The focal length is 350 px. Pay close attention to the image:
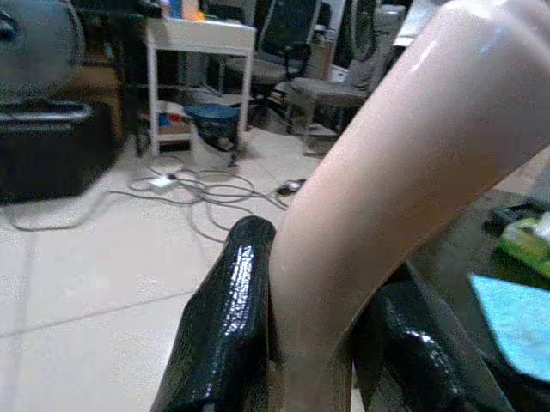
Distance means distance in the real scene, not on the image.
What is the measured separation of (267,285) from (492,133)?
0.061m

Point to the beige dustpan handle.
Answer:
(405, 163)

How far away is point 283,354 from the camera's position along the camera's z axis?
70 millimetres

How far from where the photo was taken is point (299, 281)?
62mm

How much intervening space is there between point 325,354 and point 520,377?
0.583 metres

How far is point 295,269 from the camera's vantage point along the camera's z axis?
0.204 ft

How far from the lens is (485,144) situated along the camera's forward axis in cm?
8.0

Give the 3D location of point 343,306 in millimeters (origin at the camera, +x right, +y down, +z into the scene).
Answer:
(12, 19, 62)

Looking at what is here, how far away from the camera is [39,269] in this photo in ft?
3.345

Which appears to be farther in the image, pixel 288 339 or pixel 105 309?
pixel 105 309

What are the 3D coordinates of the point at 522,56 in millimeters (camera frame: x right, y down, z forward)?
(50, -30, 71)

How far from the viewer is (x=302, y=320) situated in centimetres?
6.5

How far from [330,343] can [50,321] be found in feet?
3.419

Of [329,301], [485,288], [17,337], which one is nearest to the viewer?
[329,301]

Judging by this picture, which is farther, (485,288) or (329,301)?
(485,288)

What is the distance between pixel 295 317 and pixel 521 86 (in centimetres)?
6.6

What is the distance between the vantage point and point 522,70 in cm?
7.1

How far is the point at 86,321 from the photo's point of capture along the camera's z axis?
89.7 cm
